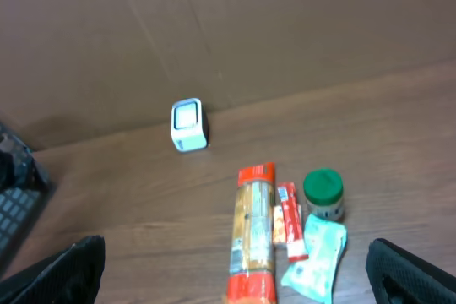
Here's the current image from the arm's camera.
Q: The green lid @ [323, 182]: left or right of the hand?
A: Should be right.
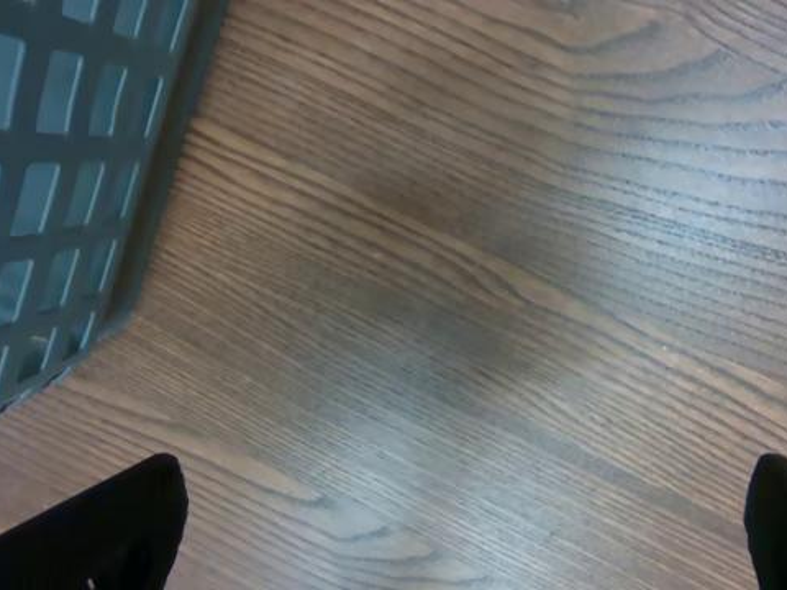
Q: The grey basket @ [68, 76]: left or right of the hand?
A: Should be left.
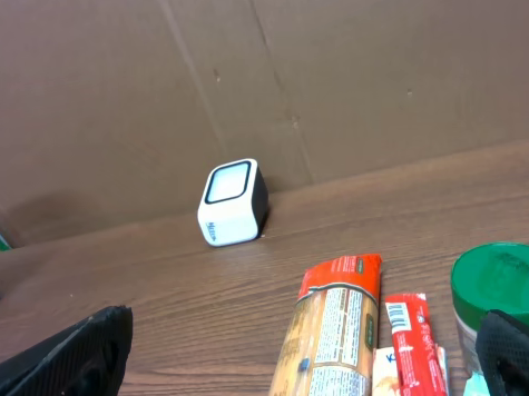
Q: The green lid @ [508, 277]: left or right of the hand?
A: Should be right.
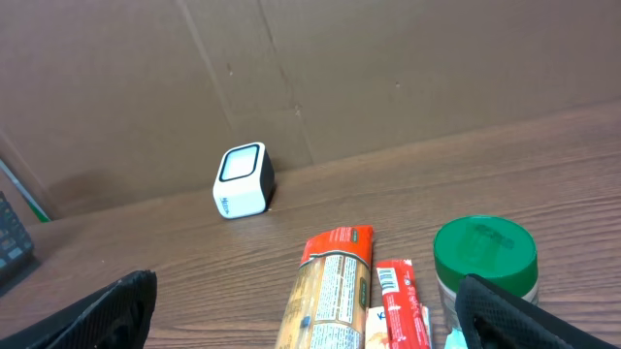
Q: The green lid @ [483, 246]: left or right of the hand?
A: Should be right.
